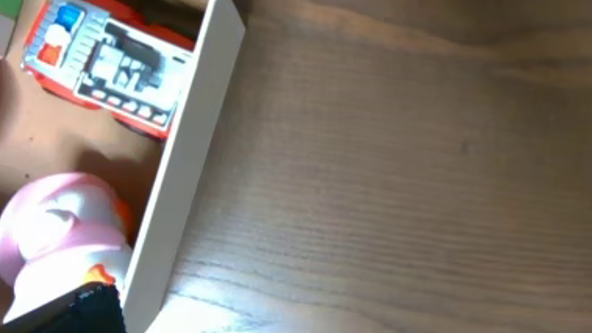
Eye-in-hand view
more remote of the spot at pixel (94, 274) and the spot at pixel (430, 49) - The spot at pixel (430, 49).
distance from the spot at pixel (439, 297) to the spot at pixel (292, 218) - 109 mm.
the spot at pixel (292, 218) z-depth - 323 mm.
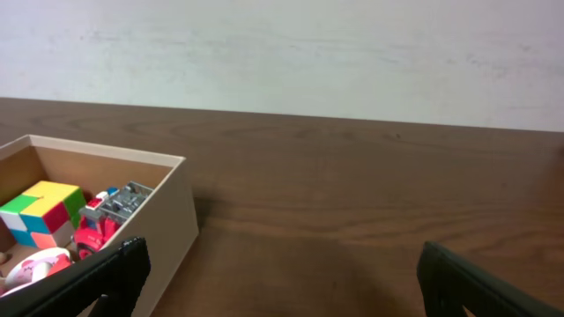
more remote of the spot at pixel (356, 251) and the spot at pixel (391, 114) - The spot at pixel (391, 114).
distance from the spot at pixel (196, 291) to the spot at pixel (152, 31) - 492 mm.
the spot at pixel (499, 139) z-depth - 549 mm.
